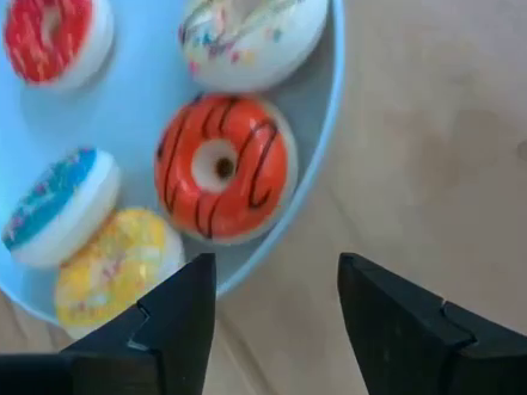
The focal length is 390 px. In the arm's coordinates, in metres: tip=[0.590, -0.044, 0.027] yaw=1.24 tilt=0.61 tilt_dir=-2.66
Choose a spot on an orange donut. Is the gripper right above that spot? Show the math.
Orange donut: pixel (222, 165)
Where the gripper would land: (313, 267)
Error right in the picture ≈ -0.026 m
Error up in the picture ≈ 0.035 m
Picture right, in the arm's axes = (cos(yaw), sin(yaw)) = (cos(1.24), sin(1.24)) = (0.325, 0.946)
Picture up, in the arm's axes = (-sin(yaw), cos(yaw)) = (-0.946, 0.325)
Move = error right × picture right + error up × picture up = -0.026 × (0.325, 0.946) + 0.035 × (-0.946, 0.325) = (-0.042, -0.013) m
Goal = tip + move = (0.590, -0.044) + (-0.042, -0.013) = (0.548, -0.057) m
Length of the move = √((-0.042)² + (-0.013)²) = 0.044 m
Lined up (within 0.02 m)? 0.044 ≥ 0.02, so no
